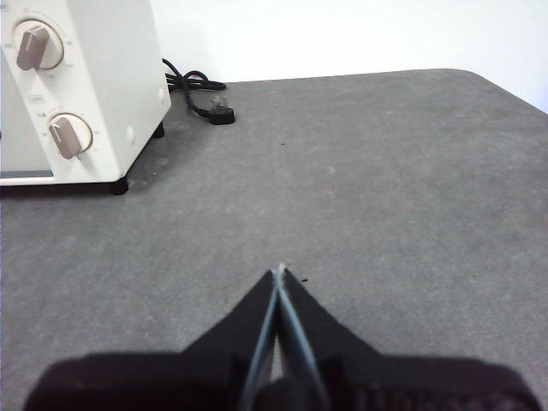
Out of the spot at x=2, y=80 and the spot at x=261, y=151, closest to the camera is the spot at x=2, y=80.
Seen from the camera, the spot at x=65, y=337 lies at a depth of 25.7 centimetres.
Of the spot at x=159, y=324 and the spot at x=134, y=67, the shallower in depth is the spot at x=159, y=324.
